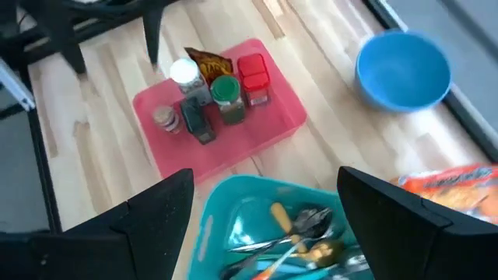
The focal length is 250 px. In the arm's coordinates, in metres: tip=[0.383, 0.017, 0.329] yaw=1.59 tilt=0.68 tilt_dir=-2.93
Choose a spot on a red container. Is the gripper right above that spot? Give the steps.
Red container: pixel (253, 75)
Where the gripper would land: (284, 209)
Offset right in the image ≈ -0.041 m
Offset up in the image ≈ 0.209 m
Image right, in the arm's axes = (cos(yaw), sin(yaw)) = (cos(1.59), sin(1.59)) = (-0.019, 1.000)
Image up, in the arm's axes = (-sin(yaw), cos(yaw)) = (-1.000, -0.019)
Move = offset right * image right + offset up * image up = -0.041 * (-0.019, 1.000) + 0.209 * (-1.000, -0.019) = (-0.208, -0.045) m
Goal = tip + move = (0.383, 0.017) + (-0.208, -0.045) = (0.175, -0.028) m
Distance to move = sqrt((-0.208)^2 + (-0.045)^2) = 0.213 m
Lined up (within 0.02 m)? 0.213 >= 0.02, so no
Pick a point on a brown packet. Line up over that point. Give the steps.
Brown packet: pixel (207, 63)
Where the gripper would land: (284, 209)
Offset right in the image ≈ -0.111 m
Offset up in the image ≈ 0.221 m
Image right, in the arm's axes = (cos(yaw), sin(yaw)) = (cos(1.59), sin(1.59)) = (-0.019, 1.000)
Image up, in the arm's axes = (-sin(yaw), cos(yaw)) = (-1.000, -0.019)
Move = offset right * image right + offset up * image up = -0.111 * (-0.019, 1.000) + 0.221 * (-1.000, -0.019) = (-0.219, -0.115) m
Goal = tip + move = (0.383, 0.017) + (-0.219, -0.115) = (0.164, -0.098) m
Distance to move = sqrt((-0.219)^2 + (-0.115)^2) = 0.247 m
Lined up to begin with (within 0.02 m)? 0.247 >= 0.02, so no
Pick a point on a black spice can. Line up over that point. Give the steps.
Black spice can: pixel (199, 123)
Where the gripper would land: (284, 209)
Offset right in the image ≈ -0.128 m
Offset up in the image ≈ 0.130 m
Image right, in the arm's axes = (cos(yaw), sin(yaw)) = (cos(1.59), sin(1.59)) = (-0.019, 1.000)
Image up, in the arm's axes = (-sin(yaw), cos(yaw)) = (-1.000, -0.019)
Move = offset right * image right + offset up * image up = -0.128 * (-0.019, 1.000) + 0.130 * (-1.000, -0.019) = (-0.128, -0.130) m
Goal = tip + move = (0.383, 0.017) + (-0.128, -0.130) = (0.255, -0.113) m
Distance to move = sqrt((-0.128)^2 + (-0.130)^2) = 0.182 m
Lined up to begin with (within 0.02 m)? 0.182 >= 0.02, so no
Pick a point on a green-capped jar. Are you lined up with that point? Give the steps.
Green-capped jar: pixel (225, 90)
Where the gripper would land: (284, 209)
Offset right in the image ≈ -0.079 m
Offset up in the image ≈ 0.170 m
Image right, in the arm's axes = (cos(yaw), sin(yaw)) = (cos(1.59), sin(1.59)) = (-0.019, 1.000)
Image up, in the arm's axes = (-sin(yaw), cos(yaw)) = (-1.000, -0.019)
Move = offset right * image right + offset up * image up = -0.079 * (-0.019, 1.000) + 0.170 * (-1.000, -0.019) = (-0.168, -0.082) m
Goal = tip + move = (0.383, 0.017) + (-0.168, -0.082) = (0.215, -0.065) m
Distance to move = sqrt((-0.168)^2 + (-0.082)^2) = 0.187 m
Lined up (within 0.02 m)? 0.187 >= 0.02, so no
